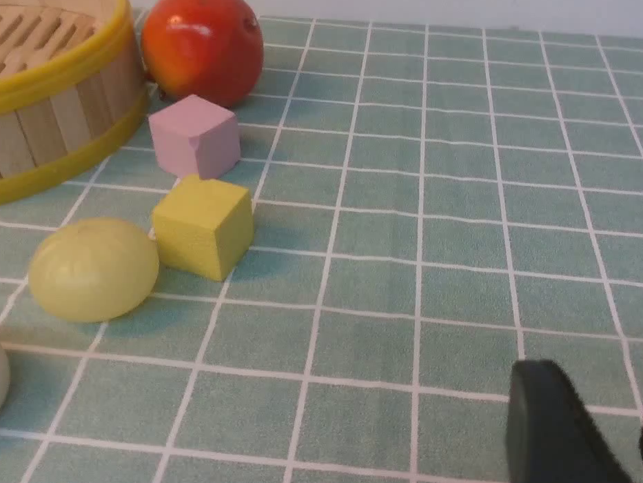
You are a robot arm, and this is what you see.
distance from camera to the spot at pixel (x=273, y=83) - 46 cm.
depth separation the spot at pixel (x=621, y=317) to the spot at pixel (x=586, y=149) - 11 cm.
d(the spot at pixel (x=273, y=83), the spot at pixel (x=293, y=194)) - 13 cm.
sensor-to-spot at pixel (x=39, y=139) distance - 35 cm.
